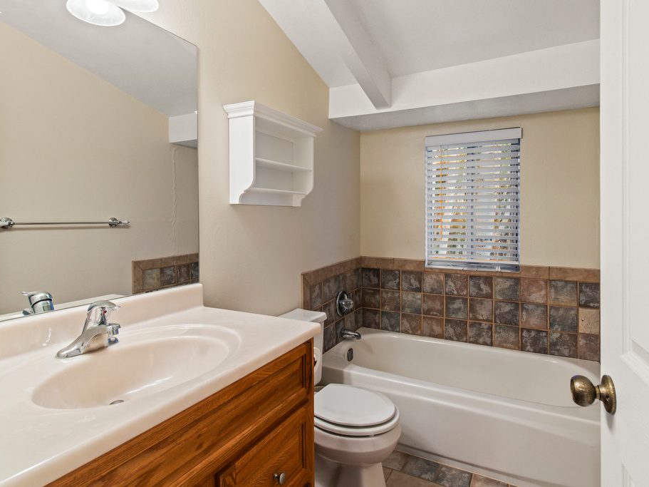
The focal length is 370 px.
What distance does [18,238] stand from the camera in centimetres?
101

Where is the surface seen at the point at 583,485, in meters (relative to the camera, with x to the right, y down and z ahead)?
(1.18, 1.10, 1.65)

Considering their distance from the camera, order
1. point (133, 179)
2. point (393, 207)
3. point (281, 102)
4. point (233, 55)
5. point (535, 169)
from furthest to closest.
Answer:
1. point (393, 207)
2. point (535, 169)
3. point (281, 102)
4. point (233, 55)
5. point (133, 179)

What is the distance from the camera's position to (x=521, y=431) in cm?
177

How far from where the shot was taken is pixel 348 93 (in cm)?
247

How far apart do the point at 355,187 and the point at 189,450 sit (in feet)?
8.05

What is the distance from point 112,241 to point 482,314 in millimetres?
2364

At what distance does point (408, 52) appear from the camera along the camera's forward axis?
209cm

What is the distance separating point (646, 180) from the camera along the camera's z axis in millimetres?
490

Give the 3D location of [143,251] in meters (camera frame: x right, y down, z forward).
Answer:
(-0.65, 0.03, 1.36)

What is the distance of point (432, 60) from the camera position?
7.05ft

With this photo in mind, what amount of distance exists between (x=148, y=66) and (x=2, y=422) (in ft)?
3.91

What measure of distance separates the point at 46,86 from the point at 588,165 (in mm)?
2772

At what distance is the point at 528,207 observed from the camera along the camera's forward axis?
2510 mm

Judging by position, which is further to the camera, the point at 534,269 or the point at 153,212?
the point at 534,269

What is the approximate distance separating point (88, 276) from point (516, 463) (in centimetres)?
202

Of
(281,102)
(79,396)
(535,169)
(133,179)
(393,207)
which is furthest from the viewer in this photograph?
(393,207)

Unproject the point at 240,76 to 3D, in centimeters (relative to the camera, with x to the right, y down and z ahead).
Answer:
(-39, -78, 176)

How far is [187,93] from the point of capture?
59.2 inches

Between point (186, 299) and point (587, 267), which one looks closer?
point (186, 299)

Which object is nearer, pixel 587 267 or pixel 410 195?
pixel 587 267

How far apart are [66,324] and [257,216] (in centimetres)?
96

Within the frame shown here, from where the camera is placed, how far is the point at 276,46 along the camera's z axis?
2002mm
